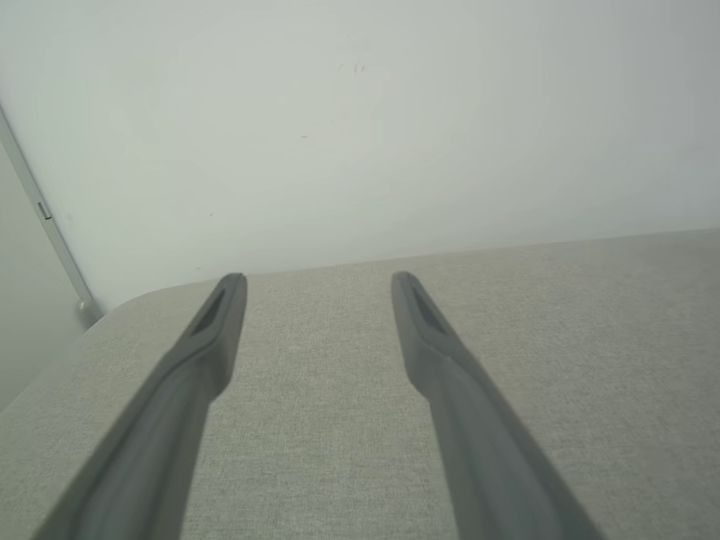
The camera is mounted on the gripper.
the desk at pixel (319, 419) distance to camera = 0.277 meters
depth reading for the spot at (637, 108) = 0.598 meters
the spot at (707, 211) range from camera = 0.672 meters
